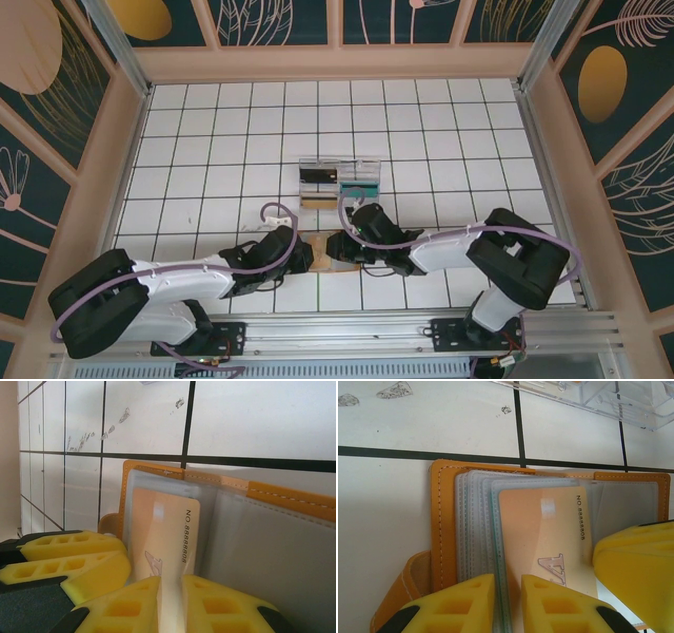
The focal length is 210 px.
Which has the larger depth value, the credit card @ (163, 523) or the spot at pixel (295, 605)?
1) the spot at pixel (295, 605)
2) the credit card @ (163, 523)
2) the credit card @ (163, 523)

Is the spot at pixel (232, 478) located more distant from the camera compared to the spot at pixel (95, 502)?
1) Yes
2) No
2) No

Please report the distance between the lens and the spot at pixel (89, 403).
1) 19.7 cm
2) 12.4 cm
1) 19.7 cm

Report the depth value at the spot at pixel (93, 471).
1) 2.2 cm
2) 9.5 cm
3) 19.8 cm
4) 4.6 cm
3) 19.8 cm

What's the 3D distance the credit card @ (163, 523) to the spot at pixel (295, 605)?
1) 11.9 cm
2) 22.4 cm
3) 6.3 cm
3) 6.3 cm

